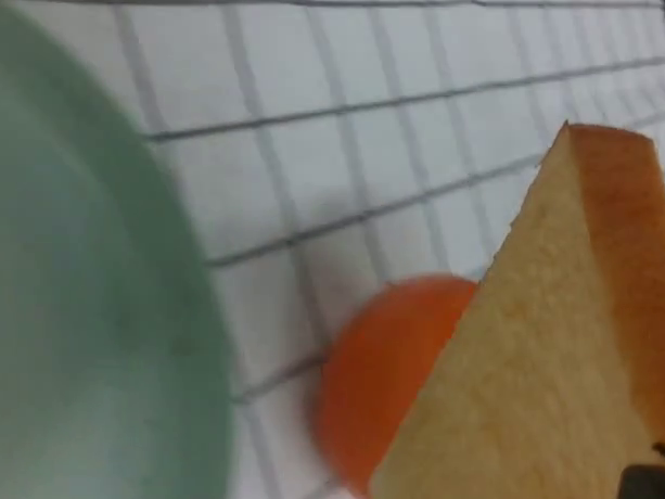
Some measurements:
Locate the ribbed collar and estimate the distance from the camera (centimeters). Ribbed collar not visible.
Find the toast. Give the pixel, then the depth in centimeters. [525, 408], 16.7cm
